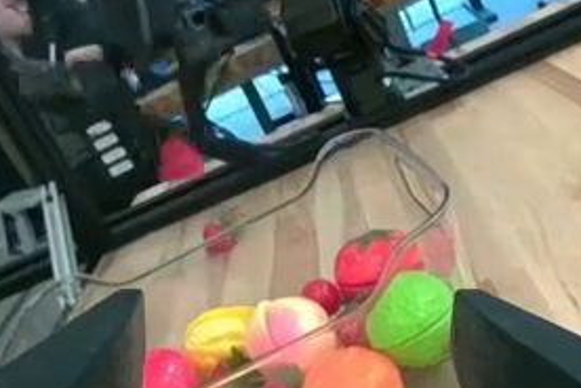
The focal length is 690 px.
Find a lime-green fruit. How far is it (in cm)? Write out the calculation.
Pixel: (411, 313)
Edge pixels: (409, 273), (409, 365)
Apparent span = 365 - 273 = 92 px
Actual span ≈ 4.2 cm
Depth = focal length · actual span / apparent span = 690 · 4.2 / 92 = 31.5 cm
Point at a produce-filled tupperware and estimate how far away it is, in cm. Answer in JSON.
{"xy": [293, 386], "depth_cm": 30.8}
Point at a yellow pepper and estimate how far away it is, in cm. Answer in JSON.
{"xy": [215, 334], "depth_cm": 37.4}
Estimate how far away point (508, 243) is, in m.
0.443
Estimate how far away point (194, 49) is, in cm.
49.3
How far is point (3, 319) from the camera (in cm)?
91.0
